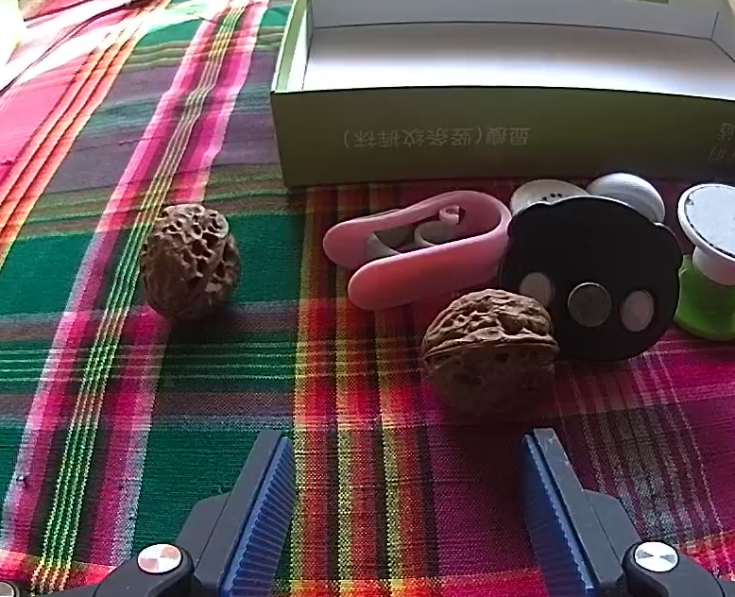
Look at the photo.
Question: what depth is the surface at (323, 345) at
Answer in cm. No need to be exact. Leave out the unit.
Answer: 15

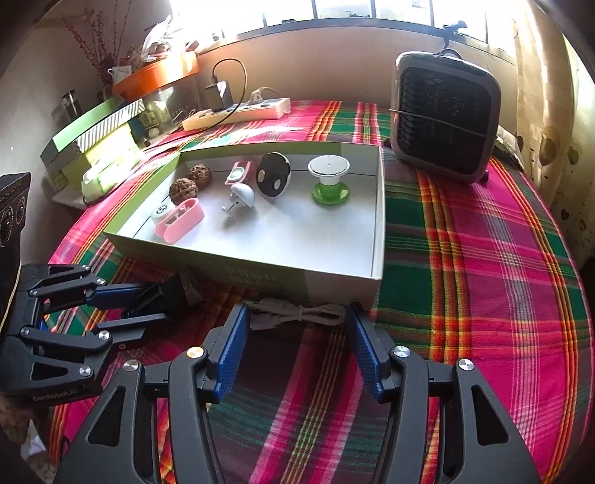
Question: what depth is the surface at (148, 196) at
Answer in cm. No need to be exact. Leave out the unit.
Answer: 21

